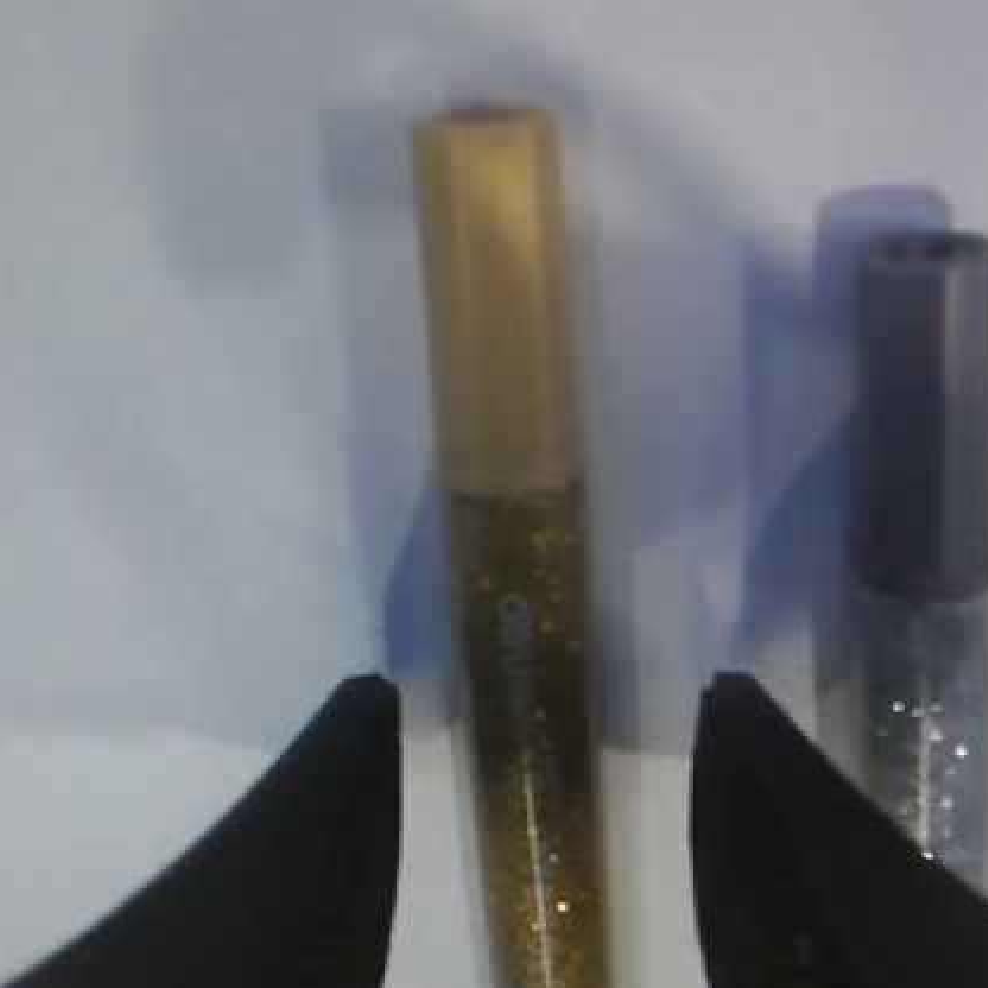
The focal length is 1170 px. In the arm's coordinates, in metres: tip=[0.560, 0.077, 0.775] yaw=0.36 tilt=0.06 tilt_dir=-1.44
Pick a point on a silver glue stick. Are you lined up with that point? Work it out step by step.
Silver glue stick: at (927, 516)
Spot straight below the gripper: (550, 757)
Gap right in the image ≈ 0.034 m
Gap up in the image ≈ 0.029 m
Image right, in the arm's axes = (cos(yaw), sin(yaw)) = (cos(0.36), sin(0.36)) = (0.936, 0.352)
Image up, in the arm's axes = (-sin(yaw), cos(yaw)) = (-0.352, 0.936)
Move = gap right × image right + gap up × image up = 0.034 × (0.936, 0.352) + 0.029 × (-0.352, 0.936) = (0.022, 0.039) m
New position = tip + move = (0.560, 0.077) + (0.022, 0.039) = (0.582, 0.116) m
Length of the move = √(0.022² + 0.039²) = 0.045 m
Lined up (within 0.02 m)? 0.045 ≥ 0.02, so no
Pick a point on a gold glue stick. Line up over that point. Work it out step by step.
Gold glue stick: at (516, 630)
Spot straight below the gripper: (550, 757)
Gap right in the image ≈ -0.003 m
Gap up in the image ≈ 0.017 m
Image right, in the arm's axes = (cos(yaw), sin(yaw)) = (cos(0.36), sin(0.36)) = (0.936, 0.352)
Image up, in the arm's axes = (-sin(yaw), cos(yaw)) = (-0.352, 0.936)
Move = gap right × image right + gap up × image up = -0.003 × (0.936, 0.352) + 0.017 × (-0.352, 0.936) = (-0.009, 0.015) m
New position = tip + move = (0.560, 0.077) + (-0.009, 0.015) = (0.551, 0.092) m
Length of the move = √((-0.009)² + 0.015²) = 0.017 m
Lined up before the move (within 0.02 m)? 0.017 < 0.02, so yes
